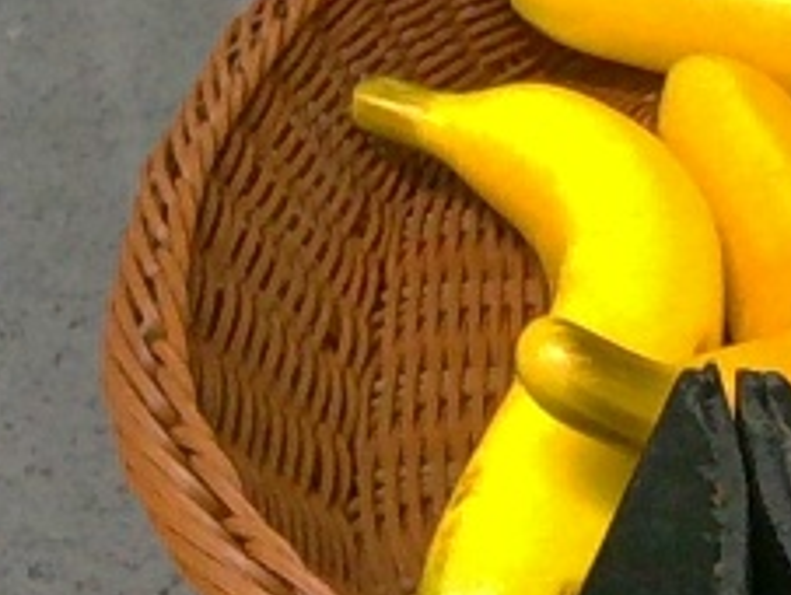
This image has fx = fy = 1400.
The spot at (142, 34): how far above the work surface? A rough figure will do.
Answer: Its height is 0 centimetres.
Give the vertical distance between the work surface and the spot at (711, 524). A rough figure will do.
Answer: It's 17 centimetres up.
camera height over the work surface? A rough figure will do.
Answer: It's 23 centimetres up.
